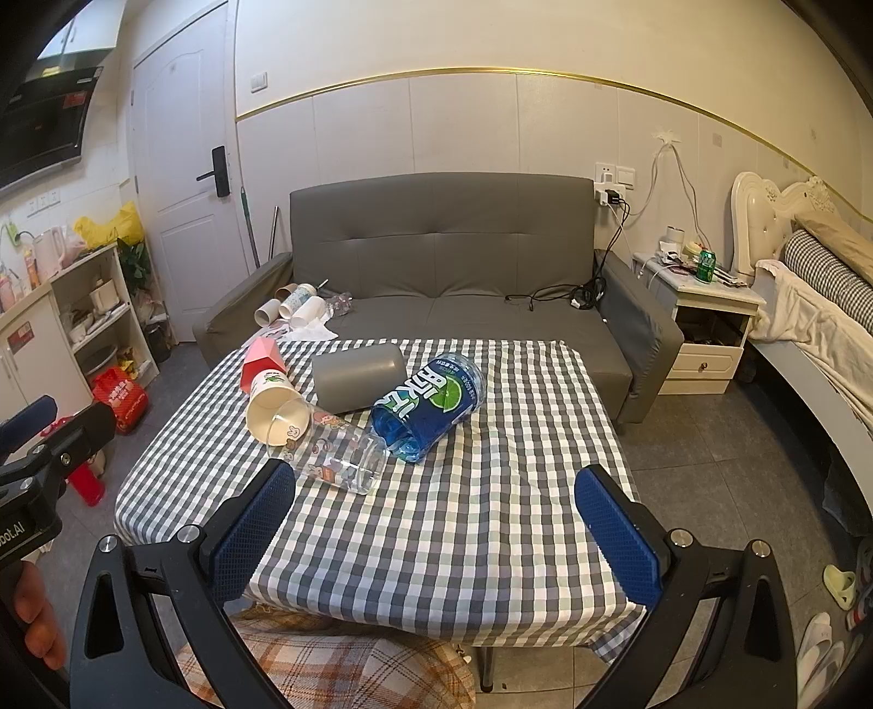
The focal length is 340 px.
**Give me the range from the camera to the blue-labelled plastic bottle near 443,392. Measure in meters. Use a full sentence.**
The camera is separated from the blue-labelled plastic bottle near 443,392 by 0.310 meters.

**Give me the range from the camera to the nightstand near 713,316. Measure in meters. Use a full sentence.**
The camera is separated from the nightstand near 713,316 by 1.087 meters.

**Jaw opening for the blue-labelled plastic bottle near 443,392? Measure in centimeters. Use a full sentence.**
Measured across, the blue-labelled plastic bottle near 443,392 comes to 6.1 centimeters.

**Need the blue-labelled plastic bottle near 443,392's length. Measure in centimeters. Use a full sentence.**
The true length of the blue-labelled plastic bottle near 443,392, not its pixel size, is 11.7 centimeters.

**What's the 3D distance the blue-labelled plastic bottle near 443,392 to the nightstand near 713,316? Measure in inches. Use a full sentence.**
Taking depth into account, the blue-labelled plastic bottle near 443,392 and the nightstand near 713,316 are 57.1 inches apart.

